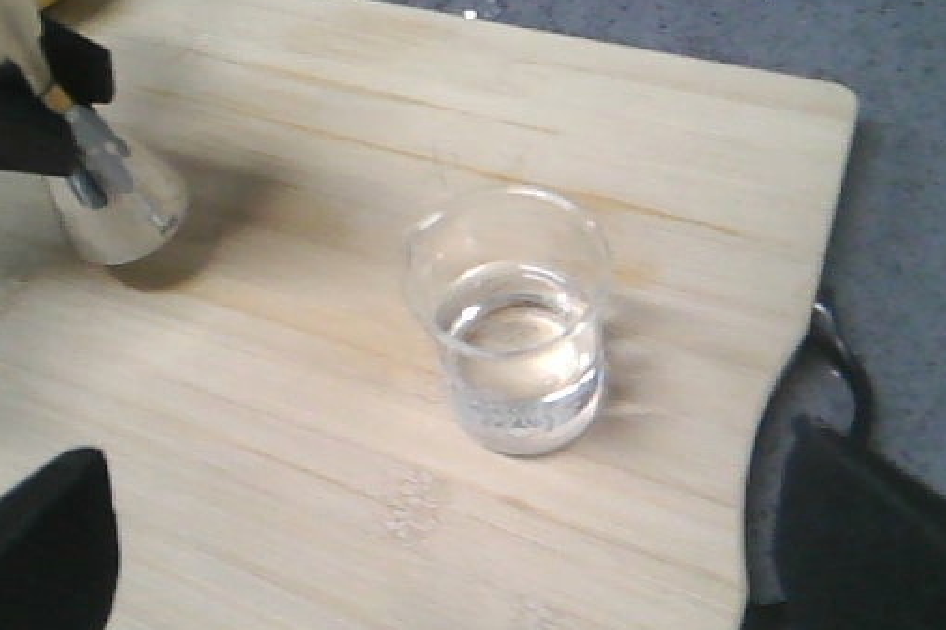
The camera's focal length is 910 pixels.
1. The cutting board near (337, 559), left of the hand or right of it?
Left for the cutting board near (337, 559).
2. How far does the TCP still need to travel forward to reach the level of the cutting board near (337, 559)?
Around 9.5 cm to go.
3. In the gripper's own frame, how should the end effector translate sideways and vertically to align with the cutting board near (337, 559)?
It's 2.9 cm to the left and 8.5 cm down in the gripper's frame.
